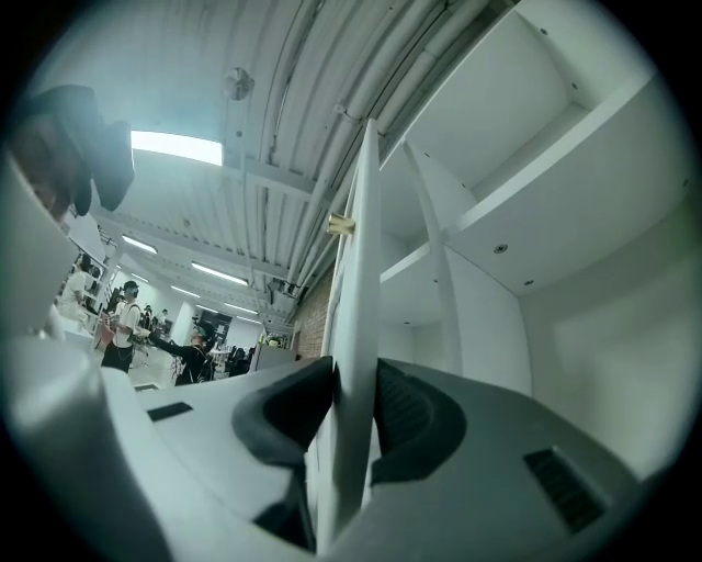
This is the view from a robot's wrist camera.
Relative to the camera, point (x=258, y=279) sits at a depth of 11 ft.
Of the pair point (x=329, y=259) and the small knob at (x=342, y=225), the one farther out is point (x=329, y=259).
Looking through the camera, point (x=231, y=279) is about 9 ft away.
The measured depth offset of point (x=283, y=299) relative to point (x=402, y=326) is 10 ft.
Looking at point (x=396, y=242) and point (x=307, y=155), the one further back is point (x=307, y=155).
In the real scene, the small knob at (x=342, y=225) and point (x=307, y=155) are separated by 5 ft, point to point.
